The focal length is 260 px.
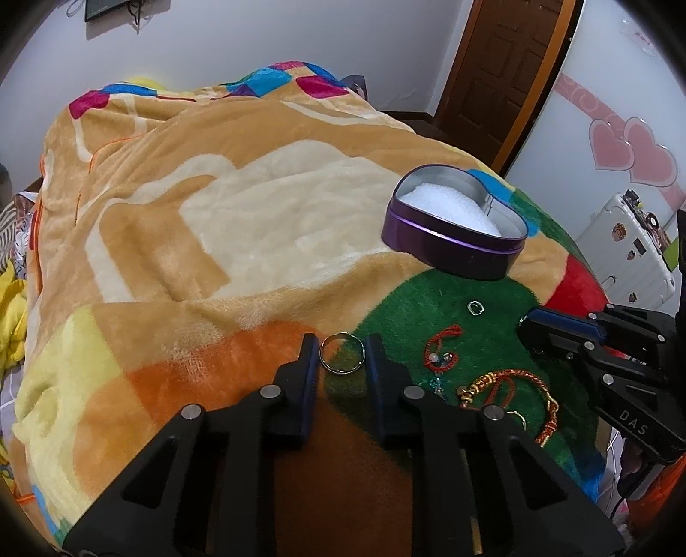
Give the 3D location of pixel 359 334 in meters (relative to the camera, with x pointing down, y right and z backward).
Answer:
(0.030, 0.008, -0.131)

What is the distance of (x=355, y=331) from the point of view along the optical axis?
0.432 feet

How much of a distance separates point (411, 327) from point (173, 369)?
0.12 m

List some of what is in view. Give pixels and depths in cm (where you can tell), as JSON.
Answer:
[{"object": "white suitcase", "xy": [630, 257]}, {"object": "wooden door", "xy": [506, 64]}, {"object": "silver ring", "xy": [342, 354]}, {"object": "purple heart-shaped tin", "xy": [455, 253], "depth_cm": 14.8}, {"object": "red beaded bracelet", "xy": [442, 351]}, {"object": "colourful blanket", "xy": [215, 214], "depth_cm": 16.3}]

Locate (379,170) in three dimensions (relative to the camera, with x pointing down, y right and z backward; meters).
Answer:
(-0.095, 0.032, -0.222)

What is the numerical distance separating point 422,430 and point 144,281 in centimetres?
15.3

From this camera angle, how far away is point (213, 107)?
0.701 ft

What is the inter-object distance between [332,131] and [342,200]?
107 mm

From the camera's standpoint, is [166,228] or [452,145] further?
[452,145]

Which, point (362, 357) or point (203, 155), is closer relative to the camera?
point (362, 357)

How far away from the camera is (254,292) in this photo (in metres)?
0.14

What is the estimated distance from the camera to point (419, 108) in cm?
179.0

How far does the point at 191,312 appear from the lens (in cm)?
10.9

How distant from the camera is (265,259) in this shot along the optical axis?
0.499 ft

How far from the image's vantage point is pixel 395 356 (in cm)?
12.6

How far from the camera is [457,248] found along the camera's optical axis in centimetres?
14.5

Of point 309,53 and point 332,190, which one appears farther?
point 309,53

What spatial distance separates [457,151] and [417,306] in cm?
24.7
